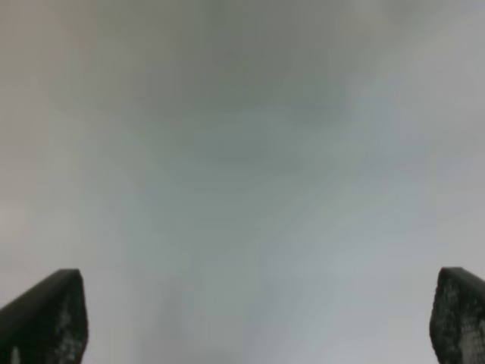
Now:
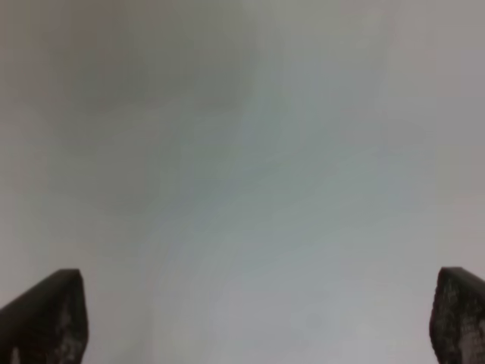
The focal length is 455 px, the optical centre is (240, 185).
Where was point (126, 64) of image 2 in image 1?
[222, 38]
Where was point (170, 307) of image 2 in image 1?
[259, 324]
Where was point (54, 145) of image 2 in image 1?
[137, 132]
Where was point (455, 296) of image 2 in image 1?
on the gripper
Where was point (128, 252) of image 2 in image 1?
[214, 258]
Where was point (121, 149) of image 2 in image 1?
[211, 139]
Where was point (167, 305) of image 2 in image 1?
[256, 321]
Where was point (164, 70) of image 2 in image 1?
[267, 44]
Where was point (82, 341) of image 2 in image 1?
on the gripper
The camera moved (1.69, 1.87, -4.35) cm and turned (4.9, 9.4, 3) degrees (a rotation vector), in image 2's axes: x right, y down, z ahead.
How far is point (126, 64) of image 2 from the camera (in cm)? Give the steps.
Match in image 1: (222, 38)
Lens distortion: small
Without the rotation = (222, 38) rotated by (-4.9, -9.4, -3) degrees = (141, 80)
Disparity in y = 80 - 64 = 16 px
Pixels from centre = 80 - 185 = -105 px
Depth = (focal length · move down - pixels from centre · move ahead) / disparity = (455 · 1.87 - (-105) · (-4.35)) / 16 = (850.85 - 456.75) / 16 = 394.1 / 16 = 24.6 cm
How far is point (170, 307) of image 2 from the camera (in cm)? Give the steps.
Match in image 1: (259, 324)
Lens distortion: small
Without the rotation = (259, 324) rotated by (-4.9, -9.4, -3) degrees = (192, 369)
Disparity in y = 369 - 307 = 62 px
Pixels from centre = 369 - 185 = 184 px
Depth = (focal length · move down - pixels from centre · move ahead) / disparity = (455 · 1.87 - 184 · (-4.35)) / 62 = (850.85 - (-800.4)) / 62 = 1651.25 / 62 = 26.6 cm
